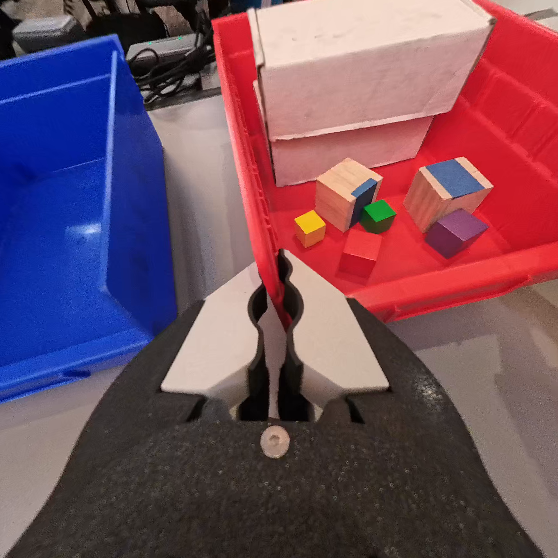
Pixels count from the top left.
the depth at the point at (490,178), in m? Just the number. 0.202
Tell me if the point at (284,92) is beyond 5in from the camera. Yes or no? Yes.
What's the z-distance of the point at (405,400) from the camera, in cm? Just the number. 6.1
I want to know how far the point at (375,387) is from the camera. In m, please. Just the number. 0.064
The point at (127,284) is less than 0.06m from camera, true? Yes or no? No.
